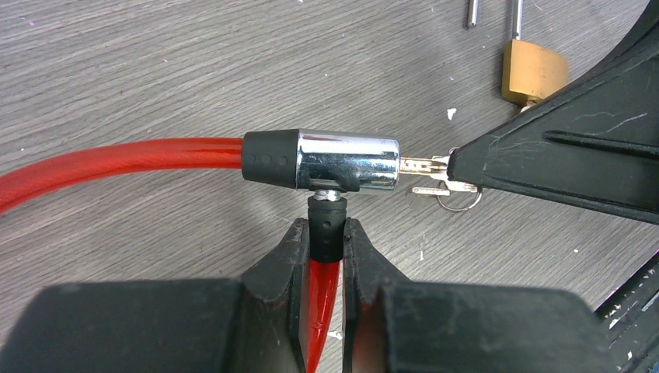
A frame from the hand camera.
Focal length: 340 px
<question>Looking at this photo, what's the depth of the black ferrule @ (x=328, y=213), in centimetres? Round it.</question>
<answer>13 centimetres</answer>
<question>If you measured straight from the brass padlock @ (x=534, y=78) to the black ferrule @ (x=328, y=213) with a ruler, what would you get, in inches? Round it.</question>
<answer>9 inches</answer>
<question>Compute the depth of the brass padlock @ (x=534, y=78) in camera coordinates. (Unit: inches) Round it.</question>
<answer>10 inches</answer>
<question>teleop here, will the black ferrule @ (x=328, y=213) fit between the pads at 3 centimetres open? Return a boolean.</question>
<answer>true</answer>
